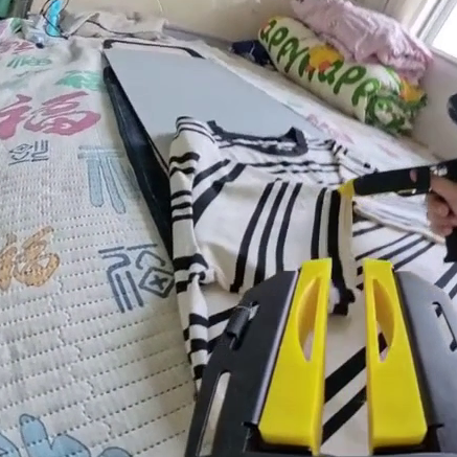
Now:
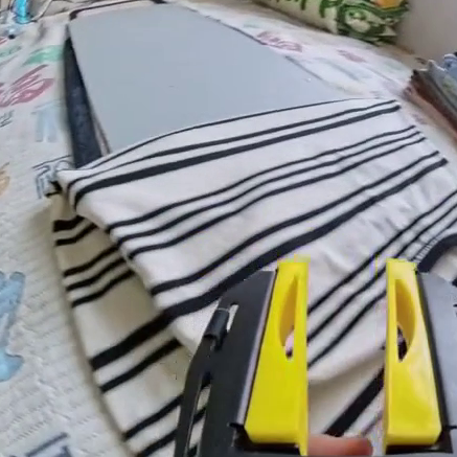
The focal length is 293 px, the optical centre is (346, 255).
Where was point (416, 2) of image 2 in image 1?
[434, 98]
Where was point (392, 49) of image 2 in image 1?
[410, 142]
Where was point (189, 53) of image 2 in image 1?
[264, 127]
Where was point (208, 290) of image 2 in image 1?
hidden
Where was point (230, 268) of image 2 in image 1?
hidden
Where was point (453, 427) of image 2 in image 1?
on the gripper
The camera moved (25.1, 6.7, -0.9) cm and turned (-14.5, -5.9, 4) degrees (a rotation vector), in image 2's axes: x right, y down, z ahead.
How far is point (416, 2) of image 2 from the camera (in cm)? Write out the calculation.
Same point in image 1: (434, 98)
Lens distortion: too large to triangulate
Estimated depth ≈ 147.6 cm
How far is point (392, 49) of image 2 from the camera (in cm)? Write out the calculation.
Same point in image 1: (410, 142)
Lens distortion: too large to triangulate
Estimated depth ≈ 158.8 cm
